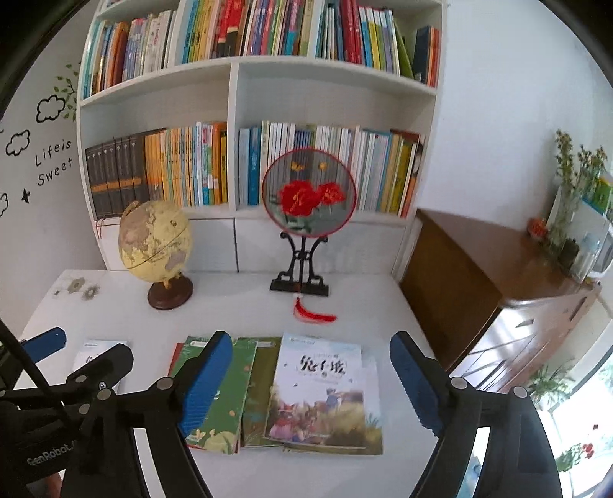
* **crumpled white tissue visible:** no
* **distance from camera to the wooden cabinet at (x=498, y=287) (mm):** 325
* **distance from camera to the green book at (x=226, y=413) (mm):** 315
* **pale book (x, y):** (x=322, y=394)
